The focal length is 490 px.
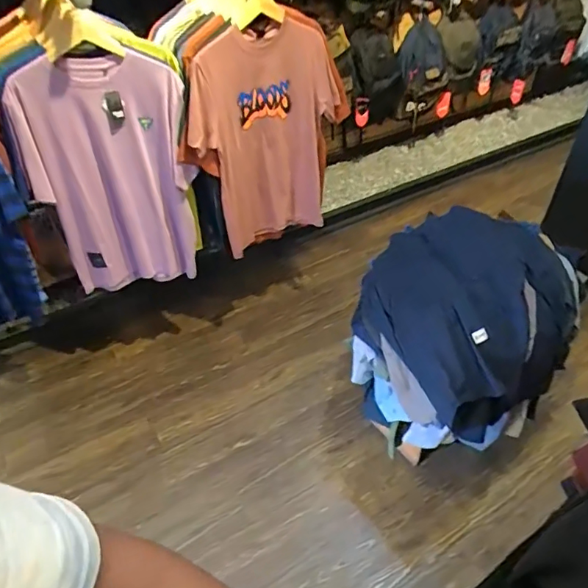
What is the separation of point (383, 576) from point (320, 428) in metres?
0.474

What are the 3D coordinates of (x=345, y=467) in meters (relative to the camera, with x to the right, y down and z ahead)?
(0.163, 0.546, 1.538)

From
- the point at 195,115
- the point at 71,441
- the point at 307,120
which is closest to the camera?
the point at 195,115

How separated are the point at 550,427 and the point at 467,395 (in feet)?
2.467

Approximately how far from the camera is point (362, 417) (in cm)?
164.3

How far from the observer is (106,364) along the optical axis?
1.884 meters

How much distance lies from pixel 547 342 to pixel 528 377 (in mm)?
109

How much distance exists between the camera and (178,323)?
81.25 inches

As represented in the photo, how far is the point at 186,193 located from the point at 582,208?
1.525 metres

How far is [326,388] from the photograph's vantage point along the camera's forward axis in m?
1.770

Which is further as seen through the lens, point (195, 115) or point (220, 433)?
point (220, 433)

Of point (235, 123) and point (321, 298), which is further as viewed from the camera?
point (321, 298)

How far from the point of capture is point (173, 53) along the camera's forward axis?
4.294ft

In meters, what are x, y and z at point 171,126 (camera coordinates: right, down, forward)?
(-0.317, -0.435, 1.264)

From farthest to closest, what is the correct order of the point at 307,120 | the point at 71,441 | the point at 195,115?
the point at 71,441 → the point at 307,120 → the point at 195,115

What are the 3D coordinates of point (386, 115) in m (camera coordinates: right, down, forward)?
(0.445, -0.860, 2.355)

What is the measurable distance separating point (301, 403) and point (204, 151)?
35.62 inches

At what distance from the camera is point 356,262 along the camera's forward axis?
2.222 metres

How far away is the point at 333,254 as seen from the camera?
217.3cm

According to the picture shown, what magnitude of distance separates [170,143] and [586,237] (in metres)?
1.631

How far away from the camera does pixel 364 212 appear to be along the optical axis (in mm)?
2408

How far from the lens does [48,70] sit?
1.367 metres

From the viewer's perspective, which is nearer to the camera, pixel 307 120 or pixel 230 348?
pixel 307 120
